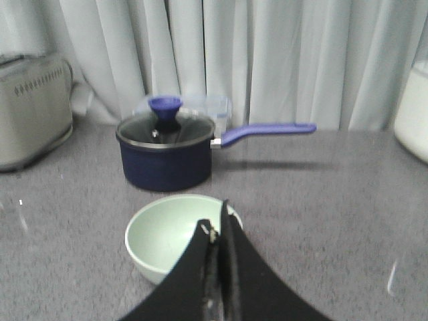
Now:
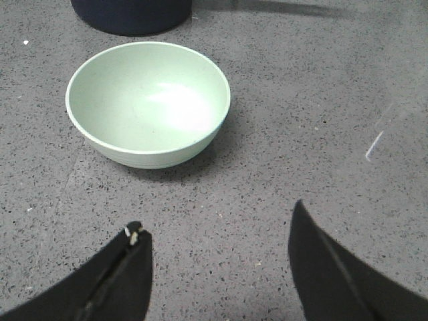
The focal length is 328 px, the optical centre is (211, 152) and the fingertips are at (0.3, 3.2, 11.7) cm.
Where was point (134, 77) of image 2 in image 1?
[170, 222]
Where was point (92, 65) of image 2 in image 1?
[143, 214]
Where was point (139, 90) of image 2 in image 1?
[174, 231]
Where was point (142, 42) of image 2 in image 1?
[178, 195]
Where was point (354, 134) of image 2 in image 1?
[349, 259]
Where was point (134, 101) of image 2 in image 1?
[170, 239]
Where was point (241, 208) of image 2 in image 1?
out of view
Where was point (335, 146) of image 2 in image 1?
[334, 269]
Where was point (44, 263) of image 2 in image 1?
out of view
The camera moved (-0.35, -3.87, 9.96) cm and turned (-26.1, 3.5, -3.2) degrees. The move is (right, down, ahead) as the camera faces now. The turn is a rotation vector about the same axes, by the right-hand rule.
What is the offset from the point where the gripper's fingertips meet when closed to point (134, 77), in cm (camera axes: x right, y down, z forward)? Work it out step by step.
Same point in image 1: (170, 222)
Lens distortion: small
Corrected for the turn = (170, 222) rotated by (26.1, -3.5, 3.2) degrees = (149, 67)
Parallax in x = 149 - 134 = 15 px
Pixels from centre = 149 - 211 = -62 px
Depth = (focal length * move right - pixels from centre * move ahead) / parallax = (328 * (-0.35) - (-62) * 9.96) / 15 = (-114.8 - (-617.52)) / 15 = 502.72 / 15 = 33.5 cm
Right of the camera = (x - centre x) * depth / focal length = (134 - 211) * 33.5 / 328 = -7.9 cm
Down from the camera = (y - centre y) * depth / focal length = (77 - 152) * 33.5 / 328 = -7.7 cm
Offset = (right, down, depth) - fingertips = (-7.9, -7.7, 33.5) - (0.3, 3.2, 11.7) = (-8.2, -10.9, 21.8) cm
Between the fingers? no
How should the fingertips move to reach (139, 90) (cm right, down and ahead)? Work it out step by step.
Same point in image 1: (174, 231)
Lens distortion: small
Corrected for the turn = (174, 231) rotated by (26.1, -3.5, 3.2) degrees = (153, 76)
Parallax in x = 153 - 139 = 14 px
Pixels from centre = 153 - 211 = -58 px
Depth = (focal length * move right - pixels from centre * move ahead) / parallax = (328 * (-0.35) - (-58) * 9.96) / 14 = (-114.8 - (-577.68)) / 14 = 462.88 / 14 = 33.1 cm
Right of the camera = (x - centre x) * depth / focal length = (139 - 211) * 33.1 / 328 = -7.3 cm
Down from the camera = (y - centre y) * depth / focal length = (90 - 152) * 33.1 / 328 = -6.3 cm
Offset = (right, down, depth) - fingertips = (-7.3, -6.3, 33.1) - (0.3, 3.2, 11.7) = (-7.6, -9.5, 21.4) cm
Between the fingers? no
